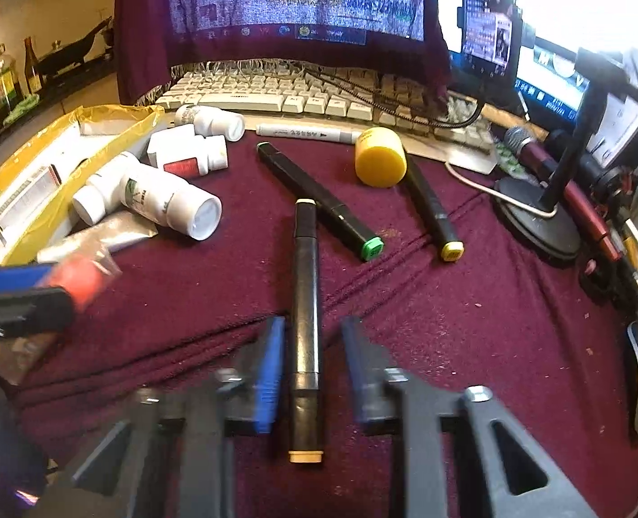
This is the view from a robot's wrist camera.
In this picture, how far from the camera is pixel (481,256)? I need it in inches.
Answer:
6.6 in
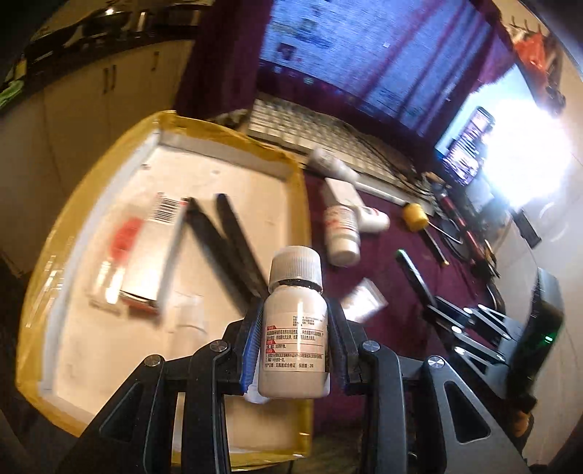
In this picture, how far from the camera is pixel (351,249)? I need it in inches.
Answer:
8.2 in
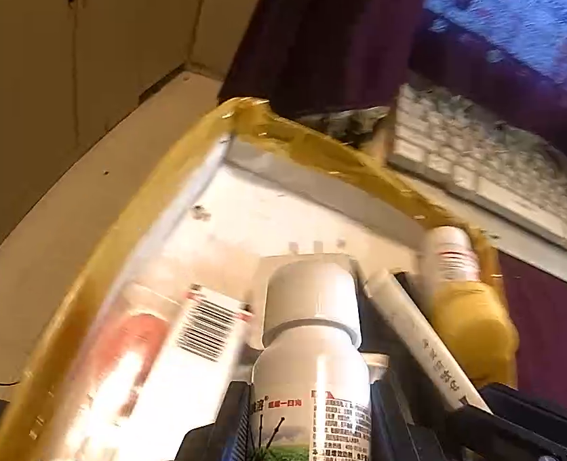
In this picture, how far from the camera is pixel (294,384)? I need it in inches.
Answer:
3.9 in
